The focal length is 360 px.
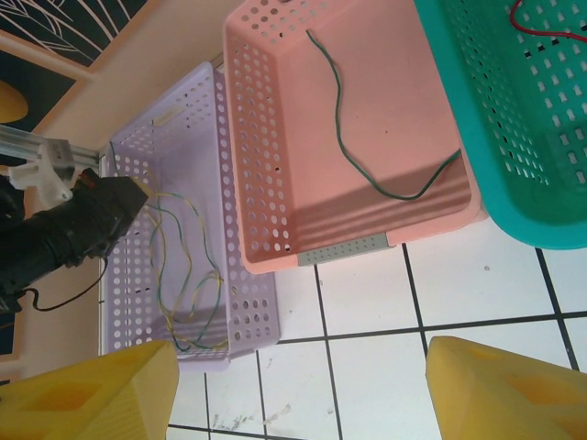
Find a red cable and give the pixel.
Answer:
(551,34)

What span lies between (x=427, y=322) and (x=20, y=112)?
2.461 ft

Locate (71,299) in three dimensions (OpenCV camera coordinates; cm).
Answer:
(-43.5, 14.8, 70.3)

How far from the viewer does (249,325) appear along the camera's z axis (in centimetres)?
36.9

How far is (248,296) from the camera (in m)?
0.374

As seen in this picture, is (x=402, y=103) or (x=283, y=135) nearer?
(x=402, y=103)

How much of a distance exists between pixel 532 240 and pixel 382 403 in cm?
21.4

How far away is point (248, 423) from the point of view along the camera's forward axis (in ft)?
1.377

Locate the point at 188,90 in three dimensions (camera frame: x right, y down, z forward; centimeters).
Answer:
(-13.3, -17.0, 45.9)

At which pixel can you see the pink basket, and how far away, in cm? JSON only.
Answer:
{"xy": [345, 247], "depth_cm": 27.1}

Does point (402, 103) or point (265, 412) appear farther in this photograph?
point (265, 412)

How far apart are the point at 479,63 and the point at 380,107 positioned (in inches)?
4.84

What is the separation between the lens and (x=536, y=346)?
260mm

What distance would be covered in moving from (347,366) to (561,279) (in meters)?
0.195

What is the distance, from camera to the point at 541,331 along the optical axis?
259mm

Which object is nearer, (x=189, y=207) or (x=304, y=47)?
(x=304, y=47)

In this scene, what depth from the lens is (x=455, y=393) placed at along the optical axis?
0.255 feet

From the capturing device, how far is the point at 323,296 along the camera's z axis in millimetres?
377

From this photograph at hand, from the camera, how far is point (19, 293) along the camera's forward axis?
1.075 feet
